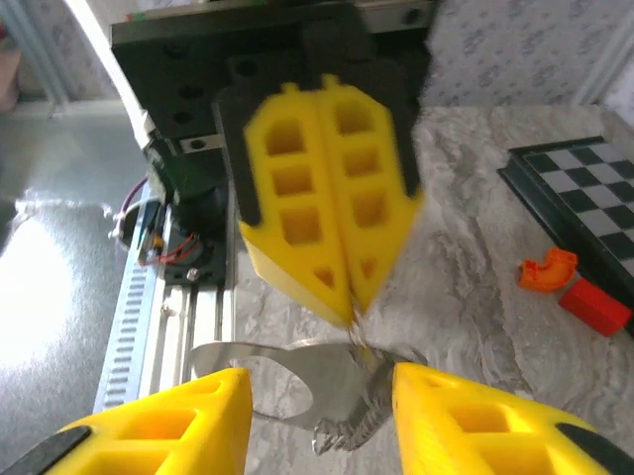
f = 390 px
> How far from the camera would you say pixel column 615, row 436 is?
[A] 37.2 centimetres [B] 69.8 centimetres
[A]
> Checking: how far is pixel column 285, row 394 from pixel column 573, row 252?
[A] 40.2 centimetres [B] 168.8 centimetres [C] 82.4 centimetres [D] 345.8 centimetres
[A]
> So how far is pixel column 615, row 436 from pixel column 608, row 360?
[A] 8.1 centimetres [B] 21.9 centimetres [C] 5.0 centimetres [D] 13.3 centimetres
[A]
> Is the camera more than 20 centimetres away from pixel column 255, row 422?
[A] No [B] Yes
[B]
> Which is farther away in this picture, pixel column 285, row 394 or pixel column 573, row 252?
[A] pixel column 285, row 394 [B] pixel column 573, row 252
[B]
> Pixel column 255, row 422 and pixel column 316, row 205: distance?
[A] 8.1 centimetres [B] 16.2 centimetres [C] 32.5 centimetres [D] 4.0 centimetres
[C]
